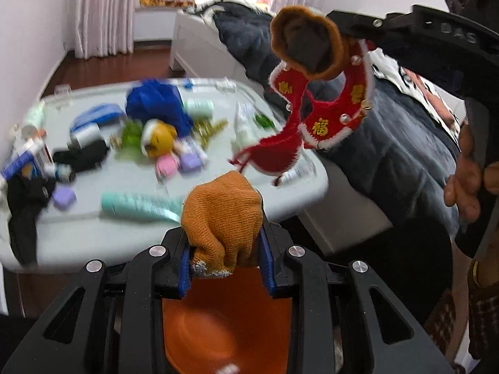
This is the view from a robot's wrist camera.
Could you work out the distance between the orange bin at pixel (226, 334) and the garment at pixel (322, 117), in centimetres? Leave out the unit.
51.1
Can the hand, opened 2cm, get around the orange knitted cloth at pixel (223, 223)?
No.
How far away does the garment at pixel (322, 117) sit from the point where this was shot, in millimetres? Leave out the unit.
134
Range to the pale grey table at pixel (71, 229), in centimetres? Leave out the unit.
21.6
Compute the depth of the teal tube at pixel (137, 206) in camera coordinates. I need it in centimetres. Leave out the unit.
24.8
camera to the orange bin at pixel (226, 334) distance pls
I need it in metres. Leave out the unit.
0.383
